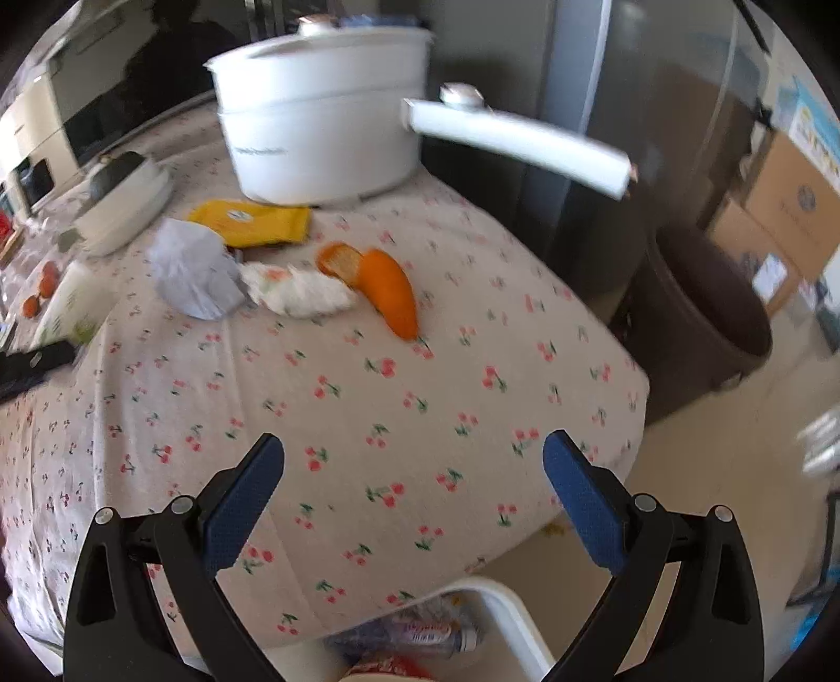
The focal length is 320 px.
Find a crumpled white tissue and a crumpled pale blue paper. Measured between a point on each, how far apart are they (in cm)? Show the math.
Crumpled white tissue: pixel (298, 291), depth ≈ 19.4 cm
Crumpled pale blue paper: pixel (193, 276), depth ≈ 17.4 cm
Difference across the image ≈ 7.3 cm
Depth difference = 19.4 − 17.4 = 2.0 cm
Total distance = √(difference across the image² + depth difference²) = √(7.3² + 2.0²) = 7.6 cm
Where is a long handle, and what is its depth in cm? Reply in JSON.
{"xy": [534, 142], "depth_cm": 21.2}
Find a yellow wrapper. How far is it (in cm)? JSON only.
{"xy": [252, 223], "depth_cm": 25.3}
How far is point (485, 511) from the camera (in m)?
0.14
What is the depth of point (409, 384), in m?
0.18
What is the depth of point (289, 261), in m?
0.25
